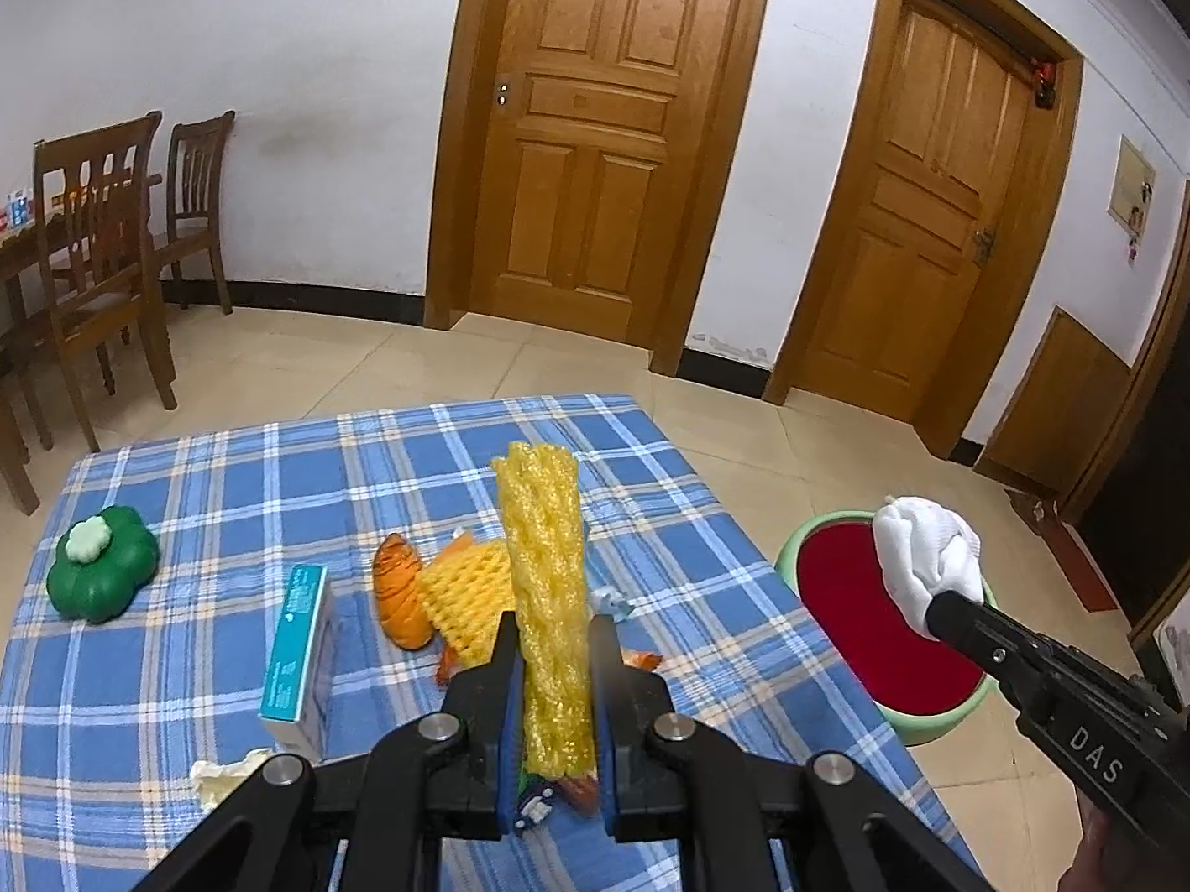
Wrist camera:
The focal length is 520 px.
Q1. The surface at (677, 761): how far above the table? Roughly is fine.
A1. 18cm

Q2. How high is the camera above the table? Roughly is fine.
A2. 25cm

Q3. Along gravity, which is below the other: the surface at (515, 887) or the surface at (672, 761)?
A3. the surface at (515, 887)

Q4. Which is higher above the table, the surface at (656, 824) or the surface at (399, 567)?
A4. the surface at (656, 824)

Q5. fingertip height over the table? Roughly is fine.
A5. 14cm

